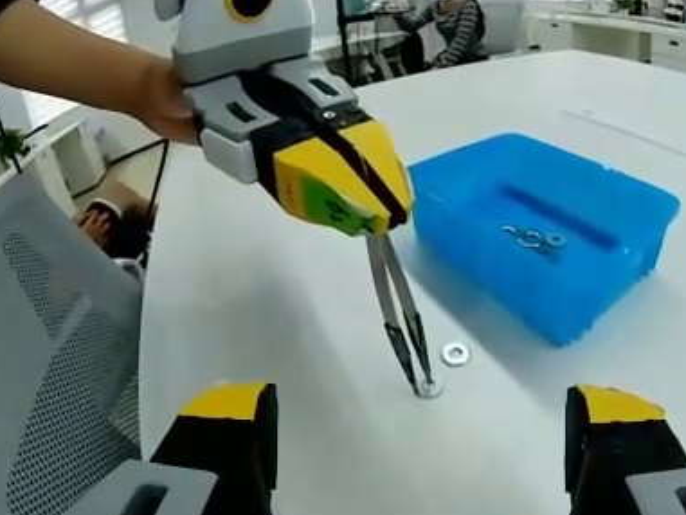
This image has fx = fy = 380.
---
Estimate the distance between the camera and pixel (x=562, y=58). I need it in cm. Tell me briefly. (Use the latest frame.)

Somewhere near 80.5 cm.

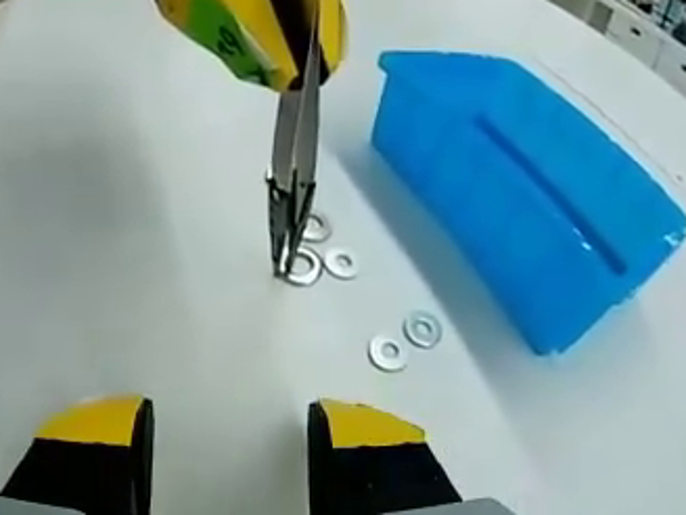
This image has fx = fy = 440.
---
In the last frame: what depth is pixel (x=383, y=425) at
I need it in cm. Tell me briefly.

About 9.6 cm from the camera.

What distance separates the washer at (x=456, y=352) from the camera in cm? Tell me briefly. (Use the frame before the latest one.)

Close to 19.7 cm.

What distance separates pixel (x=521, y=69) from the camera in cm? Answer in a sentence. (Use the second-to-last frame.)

It's roughly 73.1 cm from the lens.

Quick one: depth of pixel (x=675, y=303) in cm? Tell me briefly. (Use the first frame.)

Around 16.6 cm.

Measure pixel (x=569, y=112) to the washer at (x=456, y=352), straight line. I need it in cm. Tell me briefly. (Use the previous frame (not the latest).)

Roughly 45.6 cm.

